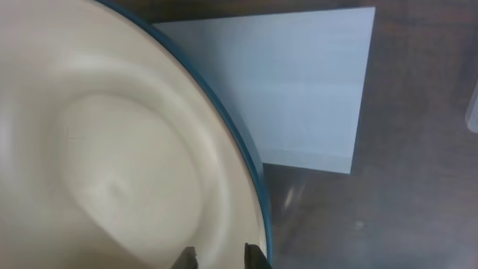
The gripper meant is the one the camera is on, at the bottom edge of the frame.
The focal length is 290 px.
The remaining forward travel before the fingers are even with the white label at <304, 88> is 0.06 meters.
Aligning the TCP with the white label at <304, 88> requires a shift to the right.
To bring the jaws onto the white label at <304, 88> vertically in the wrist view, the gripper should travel 0.05 meters up.
